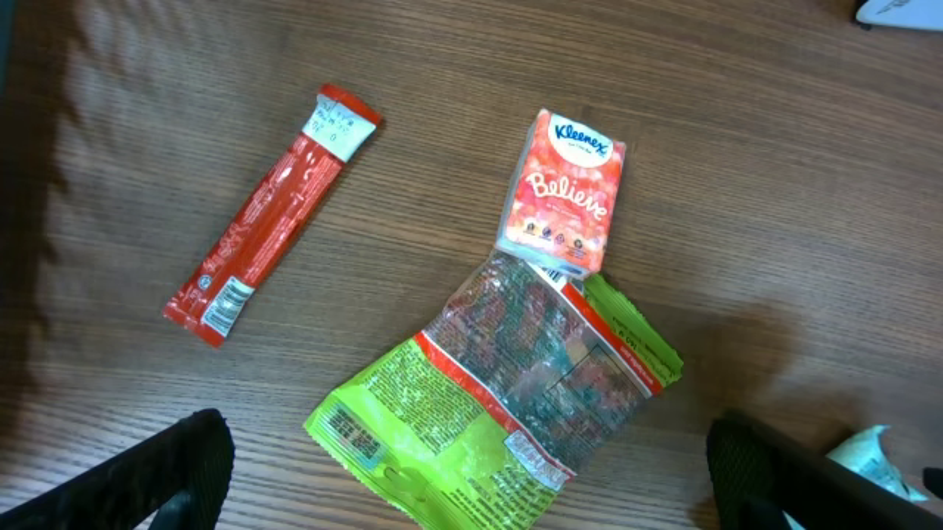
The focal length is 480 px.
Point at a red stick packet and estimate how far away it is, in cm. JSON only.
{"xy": [204, 306], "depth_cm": 25.1}
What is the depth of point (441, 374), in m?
0.26
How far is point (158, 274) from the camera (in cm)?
25.3
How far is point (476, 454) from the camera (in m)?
0.27
